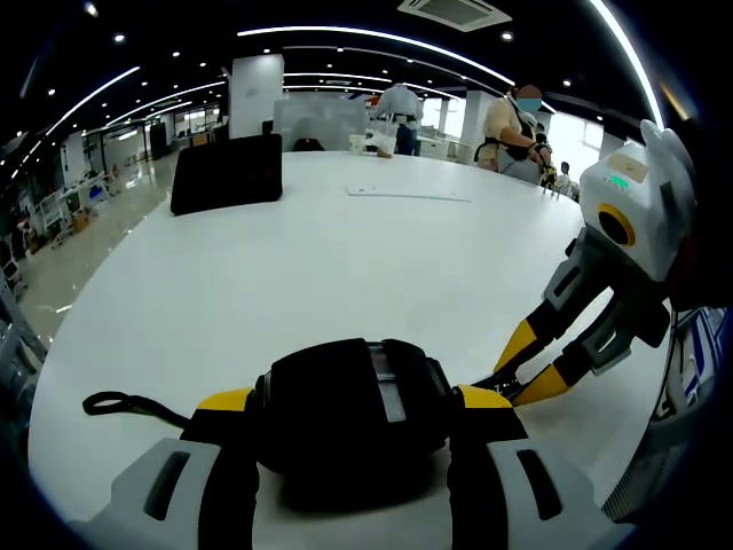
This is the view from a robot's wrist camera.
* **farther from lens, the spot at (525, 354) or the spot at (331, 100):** the spot at (331, 100)
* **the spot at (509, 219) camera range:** 47.9 centimetres
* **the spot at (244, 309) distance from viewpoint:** 20.3 centimetres
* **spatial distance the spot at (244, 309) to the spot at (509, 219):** 55.6 centimetres
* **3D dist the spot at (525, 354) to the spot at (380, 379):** 14.2 centimetres
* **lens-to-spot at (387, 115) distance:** 236.8 centimetres
